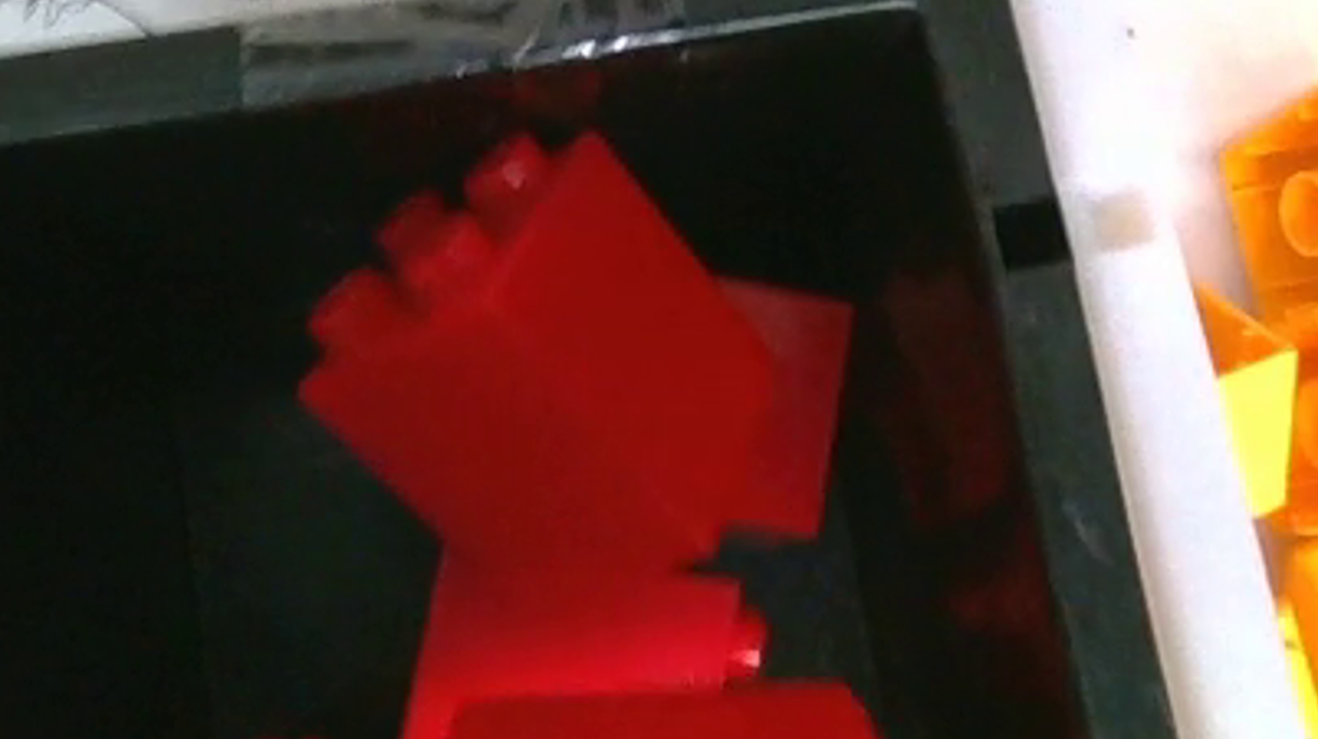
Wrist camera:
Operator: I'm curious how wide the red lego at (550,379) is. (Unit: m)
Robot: The real width of the red lego at (550,379) is roughly 0.049 m.
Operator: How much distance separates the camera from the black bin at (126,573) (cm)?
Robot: The range from the camera to the black bin at (126,573) is 16.0 cm.
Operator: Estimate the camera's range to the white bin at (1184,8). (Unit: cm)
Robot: Measured from the camera, the white bin at (1184,8) is 14.1 cm away.
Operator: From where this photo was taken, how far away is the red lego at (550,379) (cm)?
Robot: Relative to the camera, the red lego at (550,379) sits at a depth of 12.9 cm.
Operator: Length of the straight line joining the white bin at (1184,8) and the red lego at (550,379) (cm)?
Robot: Measured in 3D, the distance from the white bin at (1184,8) to the red lego at (550,379) is 8.2 cm.
